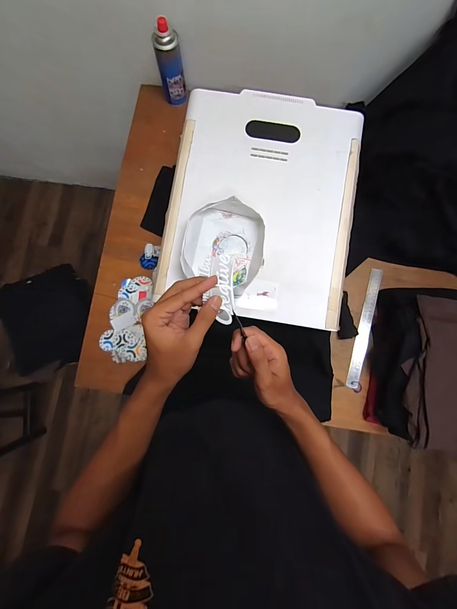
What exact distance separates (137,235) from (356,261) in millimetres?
610

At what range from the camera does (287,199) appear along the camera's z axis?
606 millimetres

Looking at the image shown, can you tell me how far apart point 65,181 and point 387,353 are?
1888 mm

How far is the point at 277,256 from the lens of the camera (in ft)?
1.943

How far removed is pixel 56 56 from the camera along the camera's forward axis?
1.392 metres

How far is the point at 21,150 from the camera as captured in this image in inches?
59.28

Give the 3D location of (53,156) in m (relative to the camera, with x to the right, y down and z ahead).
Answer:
(-1.002, -0.848, 1.573)

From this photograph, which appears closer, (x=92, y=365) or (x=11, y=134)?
(x=92, y=365)

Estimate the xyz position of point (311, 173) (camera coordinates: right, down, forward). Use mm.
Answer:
(182, -289, 604)

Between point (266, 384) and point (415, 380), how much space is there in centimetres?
43.6

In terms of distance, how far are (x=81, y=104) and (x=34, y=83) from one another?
21.5 centimetres

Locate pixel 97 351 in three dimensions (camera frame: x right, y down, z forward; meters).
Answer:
(-0.348, 0.125, 0.727)

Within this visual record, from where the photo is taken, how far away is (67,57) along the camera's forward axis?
1420mm

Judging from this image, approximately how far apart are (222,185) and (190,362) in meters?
0.434

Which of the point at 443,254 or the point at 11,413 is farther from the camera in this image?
the point at 11,413

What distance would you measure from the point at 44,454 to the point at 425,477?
198.1cm

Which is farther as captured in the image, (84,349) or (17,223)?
(17,223)

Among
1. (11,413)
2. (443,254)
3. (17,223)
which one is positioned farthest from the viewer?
(17,223)

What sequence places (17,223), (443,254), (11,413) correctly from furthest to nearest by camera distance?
(17,223), (11,413), (443,254)

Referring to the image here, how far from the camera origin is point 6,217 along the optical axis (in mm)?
1602

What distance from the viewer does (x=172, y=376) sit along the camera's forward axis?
33.2 centimetres

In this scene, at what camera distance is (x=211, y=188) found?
1.992ft

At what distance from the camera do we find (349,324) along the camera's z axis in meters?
0.722
